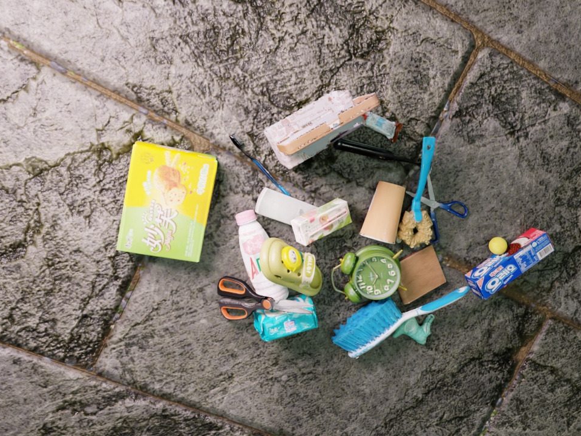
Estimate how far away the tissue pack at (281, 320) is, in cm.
116.3
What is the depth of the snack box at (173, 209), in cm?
107.2
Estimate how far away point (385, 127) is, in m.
1.150
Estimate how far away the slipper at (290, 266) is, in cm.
112.3
